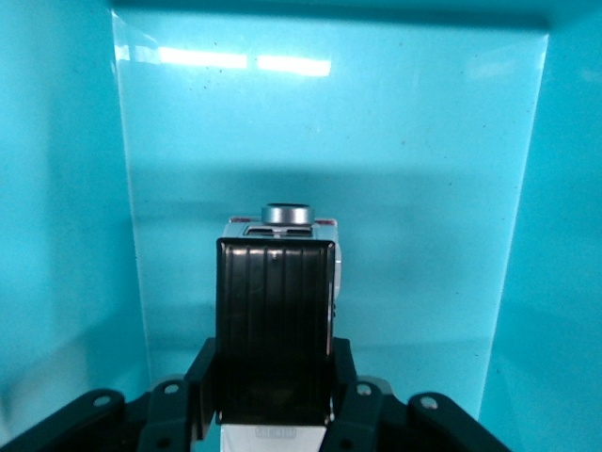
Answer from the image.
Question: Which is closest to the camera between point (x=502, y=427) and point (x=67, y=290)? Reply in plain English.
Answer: In this photo, of point (x=502, y=427) and point (x=67, y=290), the one closer to the camera is point (x=67, y=290).

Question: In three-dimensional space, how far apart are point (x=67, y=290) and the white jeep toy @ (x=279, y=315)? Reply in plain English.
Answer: In the real scene, point (x=67, y=290) and the white jeep toy @ (x=279, y=315) are separated by 85 mm, point to point.

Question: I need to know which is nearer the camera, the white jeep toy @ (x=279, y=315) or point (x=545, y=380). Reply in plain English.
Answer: Comparing the white jeep toy @ (x=279, y=315) and point (x=545, y=380), the smaller distance from the camera belongs to the white jeep toy @ (x=279, y=315).

